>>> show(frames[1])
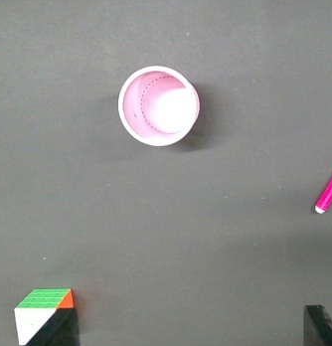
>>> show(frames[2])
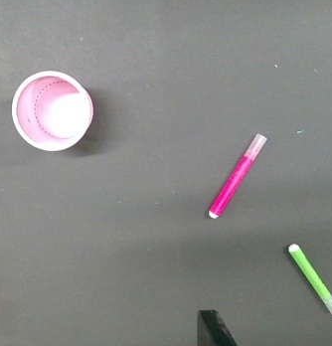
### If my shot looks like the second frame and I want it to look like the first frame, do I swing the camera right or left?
Left

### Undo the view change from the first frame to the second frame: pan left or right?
Left

